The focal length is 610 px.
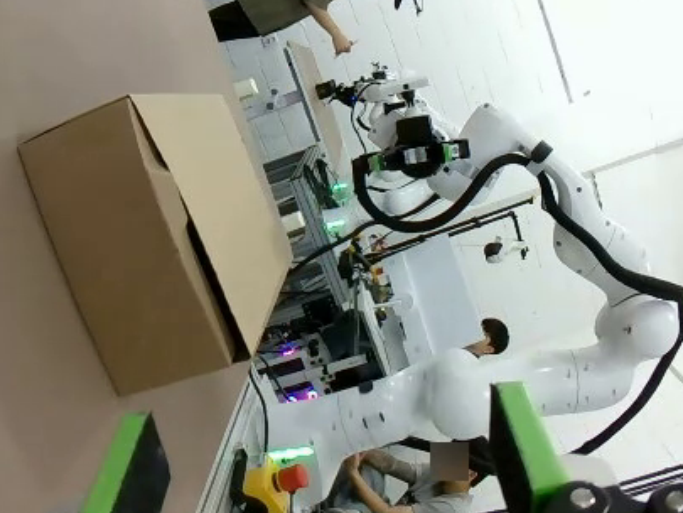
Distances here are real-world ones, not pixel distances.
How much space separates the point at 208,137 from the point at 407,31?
12.616ft

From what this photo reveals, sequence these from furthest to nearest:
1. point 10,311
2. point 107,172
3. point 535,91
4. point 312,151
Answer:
point 535,91 → point 312,151 → point 107,172 → point 10,311

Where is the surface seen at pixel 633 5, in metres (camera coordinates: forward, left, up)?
(3.739, -2.080, 1.743)

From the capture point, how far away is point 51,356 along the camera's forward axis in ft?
1.057

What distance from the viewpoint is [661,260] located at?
4225 millimetres

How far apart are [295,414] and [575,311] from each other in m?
3.085

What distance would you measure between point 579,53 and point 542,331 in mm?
1938

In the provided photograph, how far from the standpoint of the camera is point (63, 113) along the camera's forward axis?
412mm

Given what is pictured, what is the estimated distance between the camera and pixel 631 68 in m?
3.878

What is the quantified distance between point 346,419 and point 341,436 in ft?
0.098

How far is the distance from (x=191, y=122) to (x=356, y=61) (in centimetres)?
382.9

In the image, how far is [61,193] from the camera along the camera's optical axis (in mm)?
347

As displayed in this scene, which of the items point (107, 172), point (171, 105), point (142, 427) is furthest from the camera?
point (171, 105)

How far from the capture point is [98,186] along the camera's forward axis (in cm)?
34.6

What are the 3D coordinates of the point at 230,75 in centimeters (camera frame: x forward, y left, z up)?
(102.6, 19.3, 31.7)

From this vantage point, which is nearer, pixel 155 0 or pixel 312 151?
pixel 155 0

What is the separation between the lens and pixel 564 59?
12.926 ft

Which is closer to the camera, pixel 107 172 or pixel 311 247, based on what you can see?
pixel 107 172

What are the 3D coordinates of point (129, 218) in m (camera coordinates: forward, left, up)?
(0.351, 0.127, 0.022)

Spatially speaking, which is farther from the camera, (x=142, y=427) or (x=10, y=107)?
(x=10, y=107)

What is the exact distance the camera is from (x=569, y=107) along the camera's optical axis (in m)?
4.046

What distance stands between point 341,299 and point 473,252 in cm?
112.6

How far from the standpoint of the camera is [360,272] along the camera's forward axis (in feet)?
9.709
